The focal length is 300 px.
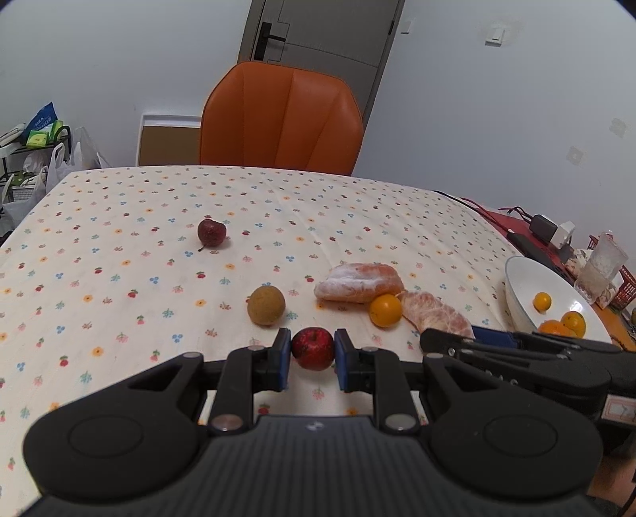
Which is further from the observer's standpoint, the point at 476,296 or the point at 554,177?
the point at 554,177

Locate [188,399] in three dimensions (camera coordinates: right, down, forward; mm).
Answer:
(-37, 39, 75)

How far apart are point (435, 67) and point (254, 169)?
1.333 meters

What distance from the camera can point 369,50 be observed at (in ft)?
4.783

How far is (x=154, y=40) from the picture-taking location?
107.0 centimetres

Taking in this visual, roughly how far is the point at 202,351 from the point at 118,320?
6.5 cm

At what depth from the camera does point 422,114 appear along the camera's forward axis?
1299 millimetres

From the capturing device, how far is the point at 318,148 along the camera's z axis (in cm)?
86.7

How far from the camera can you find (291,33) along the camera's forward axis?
50.53 inches

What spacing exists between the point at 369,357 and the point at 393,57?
1.947 metres

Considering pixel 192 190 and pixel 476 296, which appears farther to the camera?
pixel 192 190

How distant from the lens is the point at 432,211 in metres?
0.447

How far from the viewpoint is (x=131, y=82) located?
1179mm

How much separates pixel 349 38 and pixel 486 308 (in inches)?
70.59

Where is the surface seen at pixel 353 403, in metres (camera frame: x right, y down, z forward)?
(0.024, 0.084, 0.165)

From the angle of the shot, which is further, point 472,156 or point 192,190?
point 472,156

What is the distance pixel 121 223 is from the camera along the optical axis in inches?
9.56
